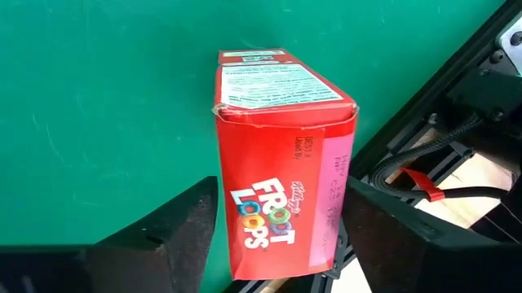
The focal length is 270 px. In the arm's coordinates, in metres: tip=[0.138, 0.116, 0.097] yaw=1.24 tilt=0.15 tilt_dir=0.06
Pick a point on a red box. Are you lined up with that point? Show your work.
Red box: pixel (281, 159)
Where the gripper would land: (285, 190)
Gap right in the picture: about -0.006 m
Gap up in the picture: about 0.027 m
Picture right, in the arm's axes = (cos(yaw), sin(yaw)) = (cos(1.24), sin(1.24)) = (0.325, 0.946)
Picture up, in the arm's axes = (-sin(yaw), cos(yaw)) = (-0.946, 0.325)
Move = gap right * picture right + gap up * picture up = -0.006 * (0.325, 0.946) + 0.027 * (-0.946, 0.325) = (-0.027, 0.003) m
New position = tip + move = (0.138, 0.116) + (-0.027, 0.003) = (0.111, 0.119) m
Distance to move = sqrt((-0.027)^2 + 0.003^2) = 0.027 m
Lined up (within 0.02 m)? 0.027 >= 0.02, so no
